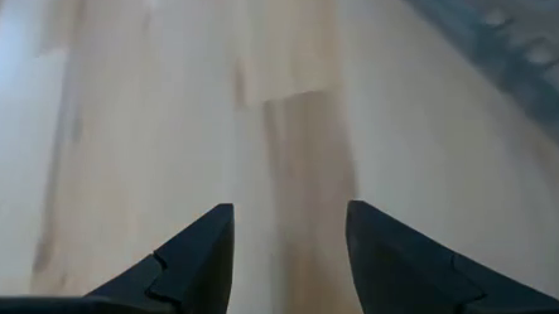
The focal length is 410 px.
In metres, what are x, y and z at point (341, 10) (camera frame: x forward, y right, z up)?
(0.156, 0.023, 0.056)

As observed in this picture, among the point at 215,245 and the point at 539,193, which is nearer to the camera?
the point at 215,245

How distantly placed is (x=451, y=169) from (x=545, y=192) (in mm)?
24

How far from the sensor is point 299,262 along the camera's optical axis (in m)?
0.125

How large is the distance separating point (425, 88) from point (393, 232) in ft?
0.219

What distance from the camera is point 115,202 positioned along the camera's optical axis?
0.499ft

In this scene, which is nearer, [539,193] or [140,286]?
[140,286]

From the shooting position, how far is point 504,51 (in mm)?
130

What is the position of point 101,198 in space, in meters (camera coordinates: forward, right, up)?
(0.154, -0.069, -0.016)

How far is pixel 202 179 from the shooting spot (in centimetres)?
14.4

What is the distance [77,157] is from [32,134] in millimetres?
33

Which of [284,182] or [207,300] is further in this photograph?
[284,182]

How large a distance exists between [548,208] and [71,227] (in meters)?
0.159

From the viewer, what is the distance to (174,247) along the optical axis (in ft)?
0.252

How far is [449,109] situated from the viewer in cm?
13.1

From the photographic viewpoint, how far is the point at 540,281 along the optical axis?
4.26 inches

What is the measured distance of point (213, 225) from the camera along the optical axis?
0.090m

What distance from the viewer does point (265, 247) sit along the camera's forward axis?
0.129 meters

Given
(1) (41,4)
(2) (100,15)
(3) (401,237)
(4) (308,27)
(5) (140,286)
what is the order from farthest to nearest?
1. (1) (41,4)
2. (2) (100,15)
3. (4) (308,27)
4. (3) (401,237)
5. (5) (140,286)

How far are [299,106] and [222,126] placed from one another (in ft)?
0.097

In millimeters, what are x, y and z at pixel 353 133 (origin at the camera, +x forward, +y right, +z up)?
(136, 24, 8)

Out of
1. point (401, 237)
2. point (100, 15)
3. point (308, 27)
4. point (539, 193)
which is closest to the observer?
point (401, 237)

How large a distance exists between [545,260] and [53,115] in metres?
0.191
